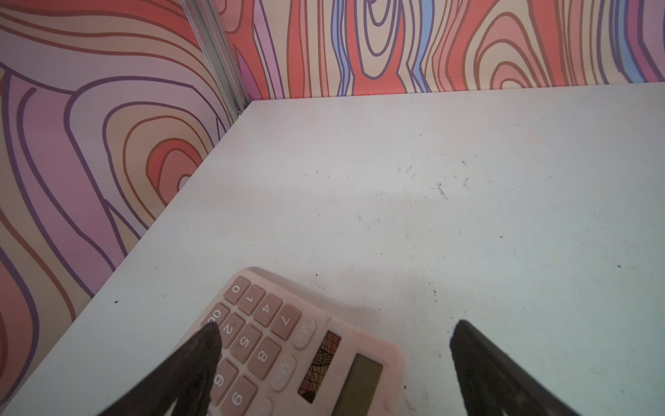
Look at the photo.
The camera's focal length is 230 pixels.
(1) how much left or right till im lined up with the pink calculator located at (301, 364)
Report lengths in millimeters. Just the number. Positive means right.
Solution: -18
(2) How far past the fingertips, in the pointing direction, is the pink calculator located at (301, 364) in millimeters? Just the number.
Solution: 19
